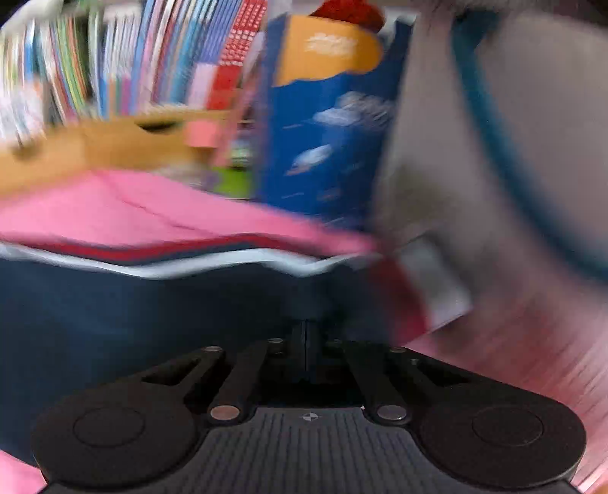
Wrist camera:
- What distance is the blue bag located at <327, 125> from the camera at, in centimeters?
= 20.0
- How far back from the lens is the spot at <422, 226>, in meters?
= 0.174
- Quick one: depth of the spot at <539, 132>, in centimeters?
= 8.1
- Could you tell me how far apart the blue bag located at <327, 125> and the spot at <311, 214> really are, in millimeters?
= 75
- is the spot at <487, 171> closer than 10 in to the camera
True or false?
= true
